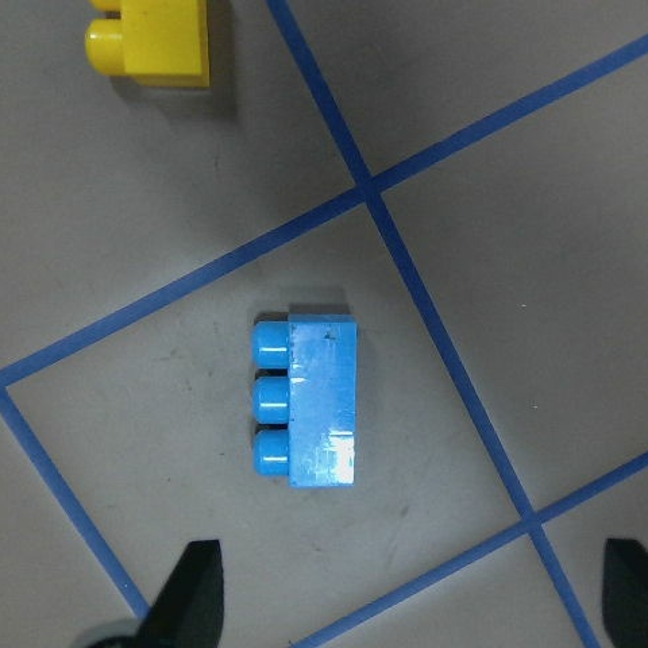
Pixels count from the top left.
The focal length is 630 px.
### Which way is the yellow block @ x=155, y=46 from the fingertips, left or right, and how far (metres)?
Left by 0.118 metres

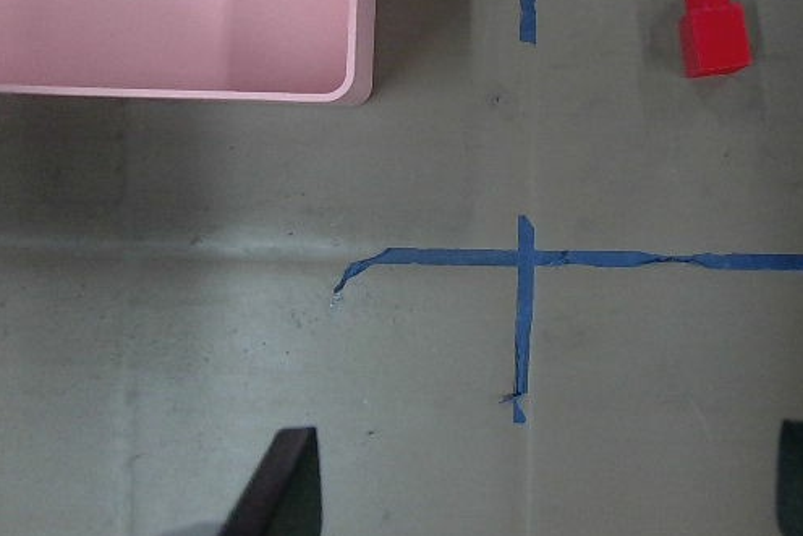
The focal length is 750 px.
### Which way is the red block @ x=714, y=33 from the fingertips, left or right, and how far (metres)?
Right by 0.118 metres

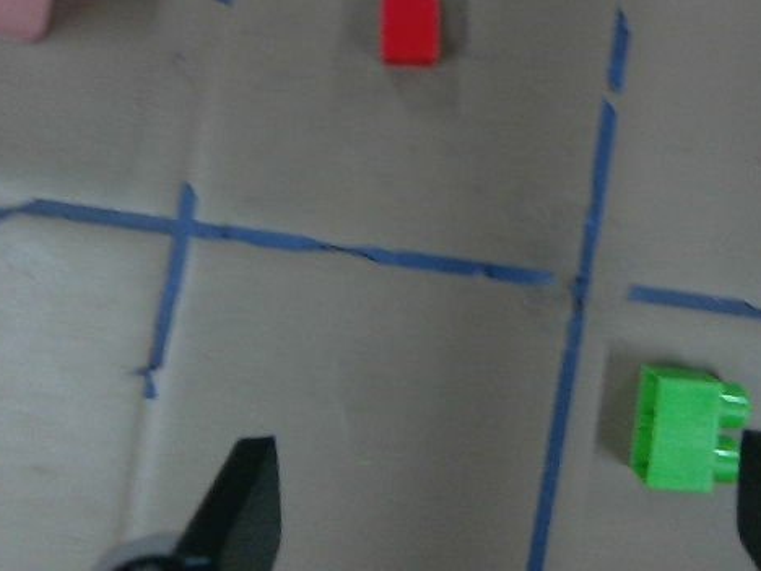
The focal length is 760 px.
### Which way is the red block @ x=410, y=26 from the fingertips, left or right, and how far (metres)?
Left by 0.034 metres

